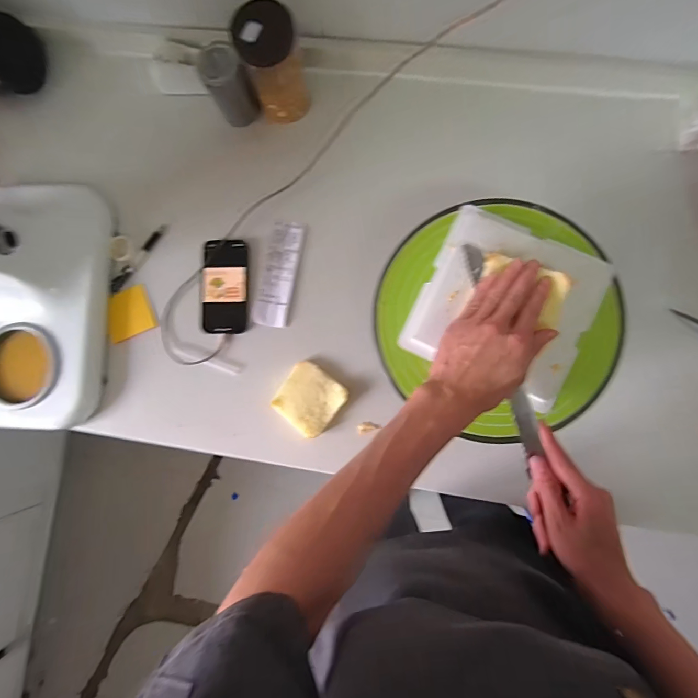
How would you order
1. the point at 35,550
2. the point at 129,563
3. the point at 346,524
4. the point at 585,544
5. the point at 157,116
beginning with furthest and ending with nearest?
the point at 129,563 → the point at 35,550 → the point at 157,116 → the point at 585,544 → the point at 346,524

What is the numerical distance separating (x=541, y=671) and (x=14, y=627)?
1729 mm

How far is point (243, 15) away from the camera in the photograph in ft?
1.756

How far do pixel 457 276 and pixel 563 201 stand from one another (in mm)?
344

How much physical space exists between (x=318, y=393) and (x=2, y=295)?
21.28 inches

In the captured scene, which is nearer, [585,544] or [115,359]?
[585,544]

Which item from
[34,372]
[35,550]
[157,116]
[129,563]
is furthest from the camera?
[129,563]

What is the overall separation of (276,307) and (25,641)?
1.560 meters

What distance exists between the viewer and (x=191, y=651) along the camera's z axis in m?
0.251

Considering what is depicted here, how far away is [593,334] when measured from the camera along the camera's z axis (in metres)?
0.486

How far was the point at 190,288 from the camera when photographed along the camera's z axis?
0.667m

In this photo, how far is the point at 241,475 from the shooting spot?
56.71 inches

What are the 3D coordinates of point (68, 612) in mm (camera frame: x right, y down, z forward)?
(-1041, 981, 1547)

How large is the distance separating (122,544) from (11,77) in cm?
160.2

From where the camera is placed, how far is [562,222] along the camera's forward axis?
511mm

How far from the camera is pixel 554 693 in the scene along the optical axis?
248mm

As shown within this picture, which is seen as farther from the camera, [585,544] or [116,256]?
[116,256]

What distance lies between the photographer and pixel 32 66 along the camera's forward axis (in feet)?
2.245

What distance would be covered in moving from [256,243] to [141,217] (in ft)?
0.632

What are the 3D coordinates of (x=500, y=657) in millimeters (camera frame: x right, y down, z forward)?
(96, 196, 265)

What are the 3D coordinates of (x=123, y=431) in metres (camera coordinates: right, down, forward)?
(-0.362, 0.132, 0.668)

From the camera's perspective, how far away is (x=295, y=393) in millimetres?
626

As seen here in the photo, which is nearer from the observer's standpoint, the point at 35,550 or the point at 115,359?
the point at 115,359
